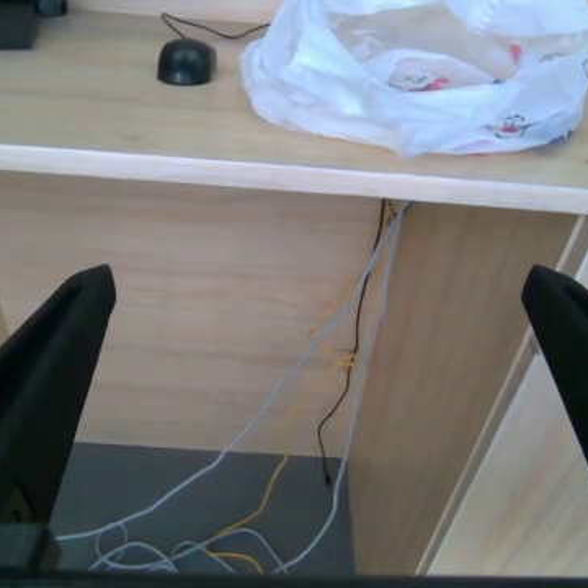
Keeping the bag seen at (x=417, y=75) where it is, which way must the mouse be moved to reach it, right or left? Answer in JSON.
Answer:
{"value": "right"}
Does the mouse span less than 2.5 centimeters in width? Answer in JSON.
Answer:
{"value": false}
